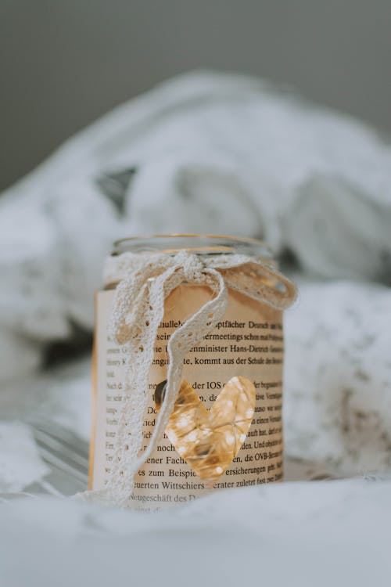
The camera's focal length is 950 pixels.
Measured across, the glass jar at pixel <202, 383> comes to 0.068 m.
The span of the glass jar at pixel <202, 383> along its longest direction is 0.097 m.
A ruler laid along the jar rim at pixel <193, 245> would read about 0.059 m.
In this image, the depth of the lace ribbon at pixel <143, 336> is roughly 0.338 m.
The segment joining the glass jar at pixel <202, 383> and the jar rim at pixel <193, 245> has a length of 0.057 m.
